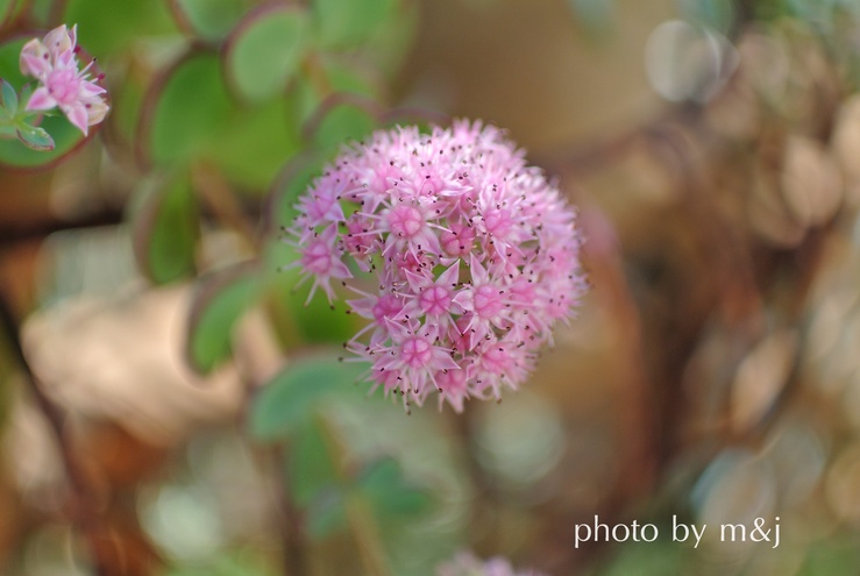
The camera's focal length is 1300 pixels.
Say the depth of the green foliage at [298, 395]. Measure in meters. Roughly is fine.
0.17 meters
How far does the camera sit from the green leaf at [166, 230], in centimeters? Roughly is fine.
18 centimeters
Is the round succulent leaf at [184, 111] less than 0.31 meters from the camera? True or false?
true
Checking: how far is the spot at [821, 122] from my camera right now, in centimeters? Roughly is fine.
24 centimeters
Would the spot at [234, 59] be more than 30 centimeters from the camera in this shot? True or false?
false
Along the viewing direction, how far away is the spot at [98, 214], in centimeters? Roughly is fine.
21 centimeters
